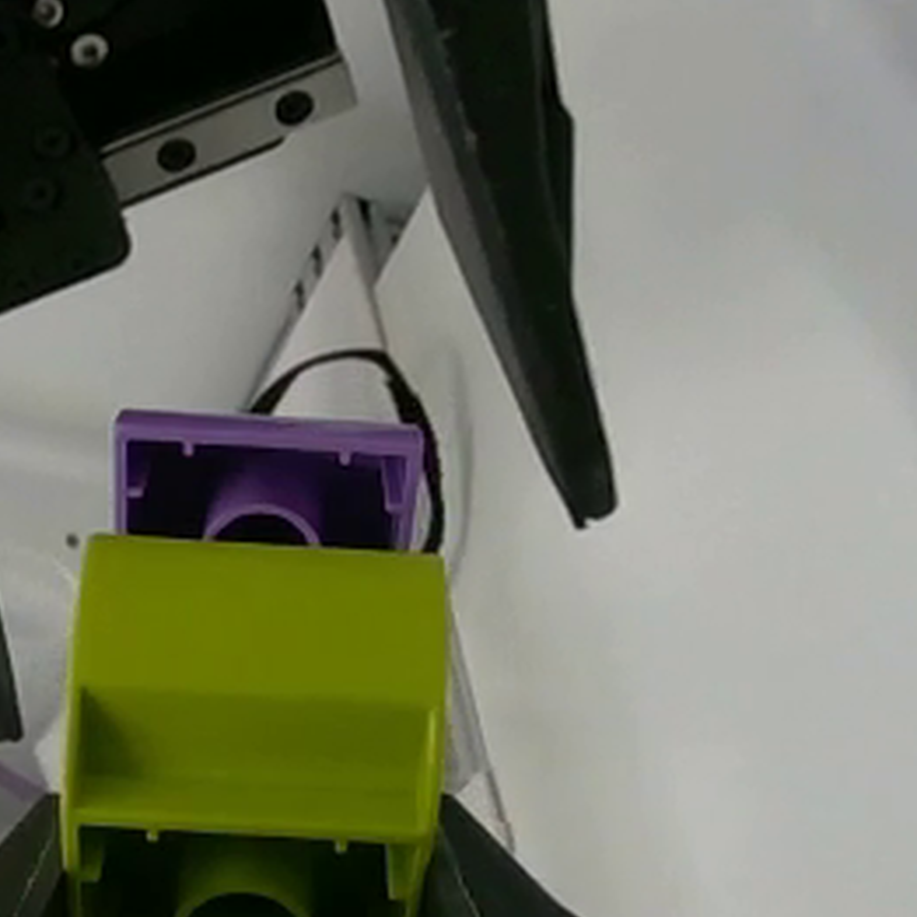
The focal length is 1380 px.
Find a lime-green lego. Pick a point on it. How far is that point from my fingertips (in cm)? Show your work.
Where the fingertips would meet: at (247, 816), depth ≈ 14.9 cm
Lime-green lego: at (253, 740), depth ≈ 11.7 cm
Forward = object depth − fingertip depth = 11.7 − 14.9 = -3.2 cm
Right of the fingertips ≈ 0.1 cm
Down from the fingertips ≈ -1.1 cm
Total distance = √(forward² + right² + down²) = √((-3.2)² + 0.1² + (-1.1)²) = 3.4 cm
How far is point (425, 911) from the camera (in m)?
0.118
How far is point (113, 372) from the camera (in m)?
0.985
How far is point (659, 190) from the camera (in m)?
0.555
